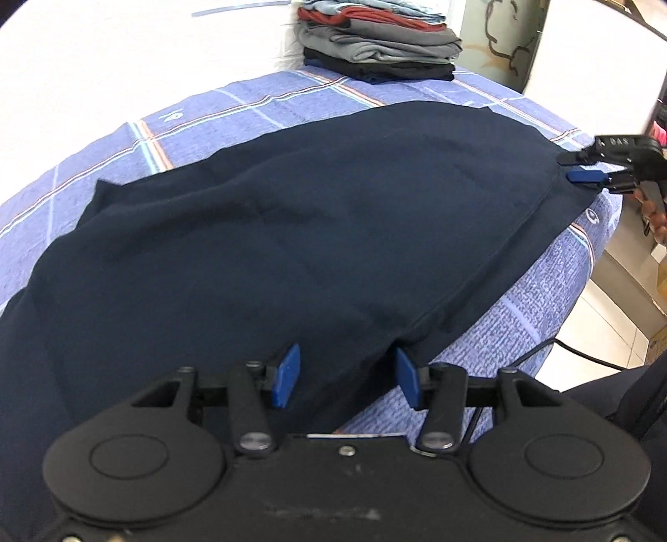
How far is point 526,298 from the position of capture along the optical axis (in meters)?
0.195

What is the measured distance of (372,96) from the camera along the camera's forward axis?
0.432 metres

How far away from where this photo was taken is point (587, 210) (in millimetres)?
260

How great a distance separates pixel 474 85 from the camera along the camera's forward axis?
0.509 m

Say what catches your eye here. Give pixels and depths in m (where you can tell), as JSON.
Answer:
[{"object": "bed", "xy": [542, 292], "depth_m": 0.199}, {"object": "dark pants", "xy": [292, 234]}]

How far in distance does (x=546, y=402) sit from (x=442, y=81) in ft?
2.084

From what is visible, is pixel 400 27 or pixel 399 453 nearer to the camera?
pixel 399 453

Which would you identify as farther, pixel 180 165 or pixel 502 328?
pixel 180 165

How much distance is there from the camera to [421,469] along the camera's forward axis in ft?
0.166

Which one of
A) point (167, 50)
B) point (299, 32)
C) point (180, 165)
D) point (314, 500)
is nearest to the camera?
point (314, 500)

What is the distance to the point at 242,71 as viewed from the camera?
55.6 centimetres

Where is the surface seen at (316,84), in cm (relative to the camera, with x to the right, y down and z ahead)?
(-3.6, -32.4, 46.7)

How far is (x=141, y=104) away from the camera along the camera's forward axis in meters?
0.454

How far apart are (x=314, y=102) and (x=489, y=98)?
326mm

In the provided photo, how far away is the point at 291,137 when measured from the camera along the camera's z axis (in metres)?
0.287

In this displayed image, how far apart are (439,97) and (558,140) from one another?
21.5cm

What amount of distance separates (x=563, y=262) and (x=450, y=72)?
1.757 ft

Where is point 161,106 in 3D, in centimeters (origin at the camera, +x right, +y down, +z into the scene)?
(-35.2, -33.1, 48.4)
